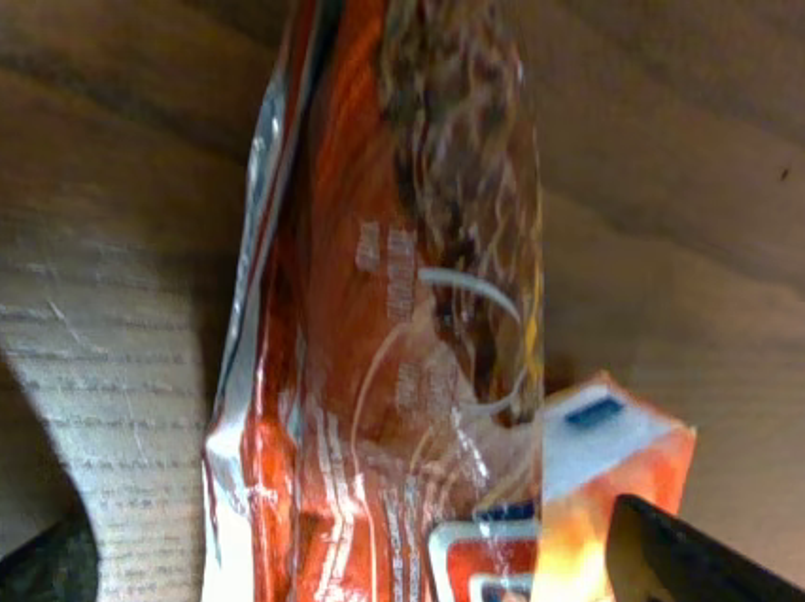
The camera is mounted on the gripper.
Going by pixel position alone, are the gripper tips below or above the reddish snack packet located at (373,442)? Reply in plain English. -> The gripper tips appear below the reddish snack packet located at (373,442) in the camera image.
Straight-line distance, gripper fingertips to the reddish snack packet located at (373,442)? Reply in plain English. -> The reddish snack packet located at (373,442) is located 3.0cm from the end effector's fingertips.
